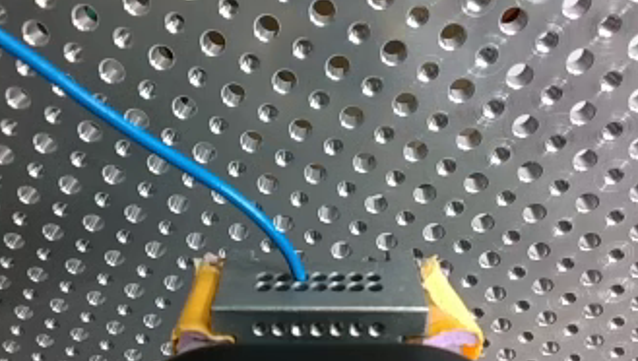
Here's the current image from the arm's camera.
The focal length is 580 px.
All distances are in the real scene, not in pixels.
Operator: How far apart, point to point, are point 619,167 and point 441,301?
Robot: about 15.1 cm
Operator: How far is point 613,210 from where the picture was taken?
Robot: about 23.6 cm
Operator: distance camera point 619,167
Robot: about 22.6 cm
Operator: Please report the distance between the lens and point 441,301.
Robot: about 10.9 cm
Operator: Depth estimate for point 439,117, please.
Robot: about 22.1 cm
